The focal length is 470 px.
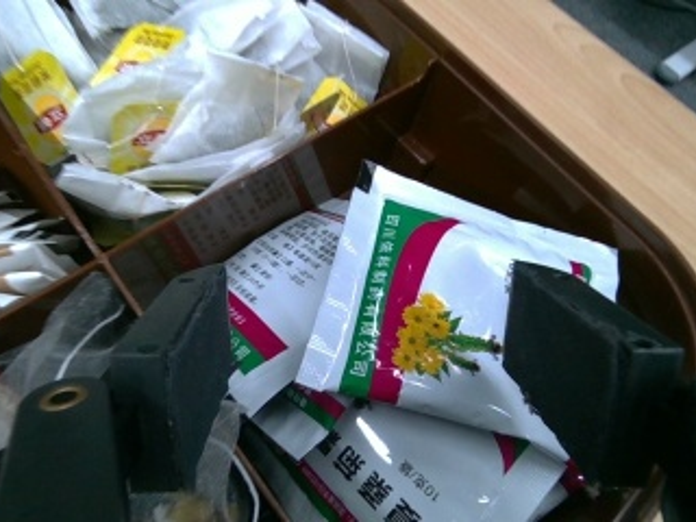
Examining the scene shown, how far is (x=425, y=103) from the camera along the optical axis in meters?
0.18

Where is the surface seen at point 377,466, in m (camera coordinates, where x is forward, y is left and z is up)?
(0.121, -0.007, -0.053)

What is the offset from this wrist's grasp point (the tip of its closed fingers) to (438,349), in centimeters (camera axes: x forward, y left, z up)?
(0.4, -1.8, -1.3)

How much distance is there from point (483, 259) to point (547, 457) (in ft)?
0.17

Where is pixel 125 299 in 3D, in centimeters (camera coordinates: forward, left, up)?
(11.7, 5.7, -1.0)

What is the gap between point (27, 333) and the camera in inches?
4.38

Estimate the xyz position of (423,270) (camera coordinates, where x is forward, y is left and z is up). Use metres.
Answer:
(0.125, -0.020, -0.003)

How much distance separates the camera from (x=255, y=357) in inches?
4.73

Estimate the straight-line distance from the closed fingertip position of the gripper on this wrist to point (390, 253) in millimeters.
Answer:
19

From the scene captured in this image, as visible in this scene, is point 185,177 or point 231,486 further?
point 185,177

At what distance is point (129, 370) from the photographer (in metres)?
0.06

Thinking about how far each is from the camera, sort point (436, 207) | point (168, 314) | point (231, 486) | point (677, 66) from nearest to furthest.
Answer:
point (168, 314) → point (231, 486) → point (436, 207) → point (677, 66)

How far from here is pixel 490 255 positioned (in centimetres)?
13.1

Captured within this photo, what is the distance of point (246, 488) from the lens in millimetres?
103

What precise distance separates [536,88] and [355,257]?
186 mm

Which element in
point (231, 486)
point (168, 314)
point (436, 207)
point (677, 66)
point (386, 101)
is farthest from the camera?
point (677, 66)

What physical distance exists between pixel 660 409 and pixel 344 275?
72mm

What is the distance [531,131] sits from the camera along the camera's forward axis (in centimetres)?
15.2

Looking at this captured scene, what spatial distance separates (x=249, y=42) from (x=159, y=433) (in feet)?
0.46

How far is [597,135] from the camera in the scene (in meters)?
0.25

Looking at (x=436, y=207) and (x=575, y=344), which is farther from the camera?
(x=436, y=207)

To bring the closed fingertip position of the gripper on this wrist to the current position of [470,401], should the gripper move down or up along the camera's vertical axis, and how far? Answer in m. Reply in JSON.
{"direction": "down", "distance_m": 0.024}

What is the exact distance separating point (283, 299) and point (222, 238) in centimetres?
3.2

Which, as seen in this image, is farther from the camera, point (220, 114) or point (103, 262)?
point (220, 114)

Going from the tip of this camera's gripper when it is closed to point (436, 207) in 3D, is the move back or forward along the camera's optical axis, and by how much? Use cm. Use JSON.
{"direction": "forward", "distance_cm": 2.3}

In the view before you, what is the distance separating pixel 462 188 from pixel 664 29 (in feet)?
5.50

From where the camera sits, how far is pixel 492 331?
0.399ft
